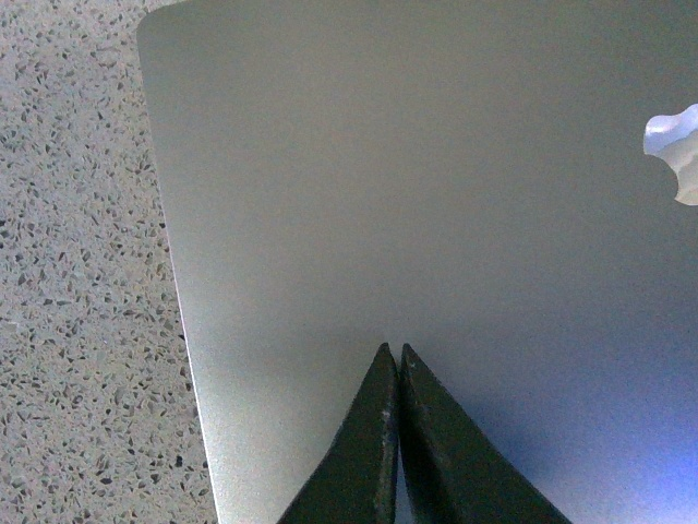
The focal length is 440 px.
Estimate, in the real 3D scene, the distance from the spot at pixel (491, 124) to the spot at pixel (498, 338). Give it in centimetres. 5.5cm
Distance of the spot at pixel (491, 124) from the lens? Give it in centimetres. 11.3cm
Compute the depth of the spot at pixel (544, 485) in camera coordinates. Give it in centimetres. 9.5cm
